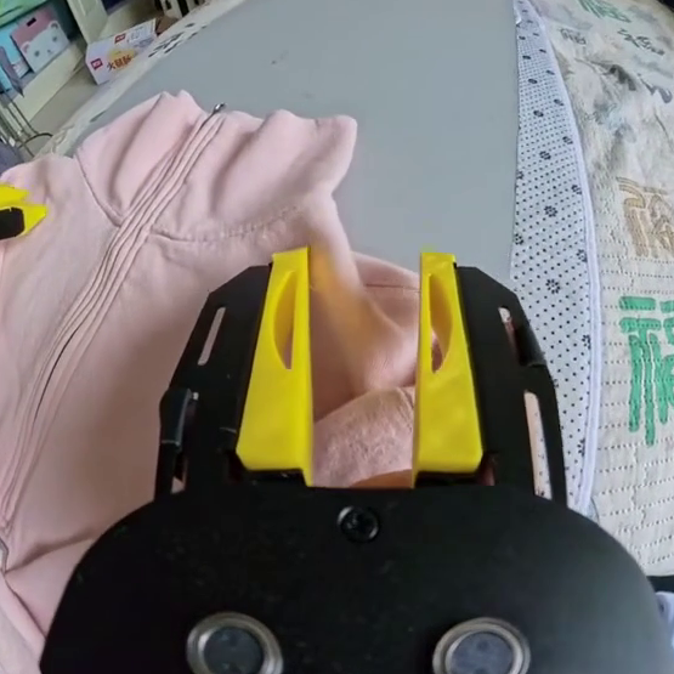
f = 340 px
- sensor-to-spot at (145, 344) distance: 214 mm
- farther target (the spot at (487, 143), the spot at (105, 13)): the spot at (105, 13)
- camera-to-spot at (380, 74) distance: 305 mm
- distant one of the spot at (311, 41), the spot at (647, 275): the spot at (311, 41)
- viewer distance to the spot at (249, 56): 347 mm
